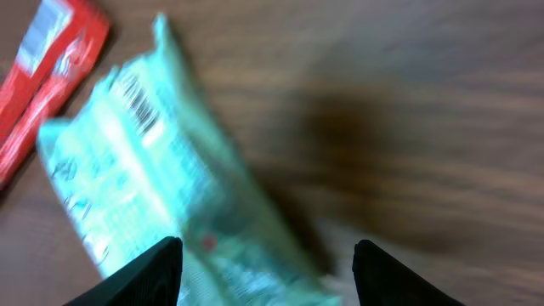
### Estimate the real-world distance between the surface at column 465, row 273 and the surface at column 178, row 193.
11.0 cm.

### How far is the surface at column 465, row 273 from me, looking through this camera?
10.1 cm.

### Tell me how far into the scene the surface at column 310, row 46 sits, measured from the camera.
10.3 cm.

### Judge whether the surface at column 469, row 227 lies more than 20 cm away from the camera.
No.

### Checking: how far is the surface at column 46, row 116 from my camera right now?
12.8 cm.

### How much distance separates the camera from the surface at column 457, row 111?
9.4 cm.

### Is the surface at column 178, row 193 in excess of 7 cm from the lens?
Yes.

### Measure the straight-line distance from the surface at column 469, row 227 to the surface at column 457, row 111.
4.2 cm.

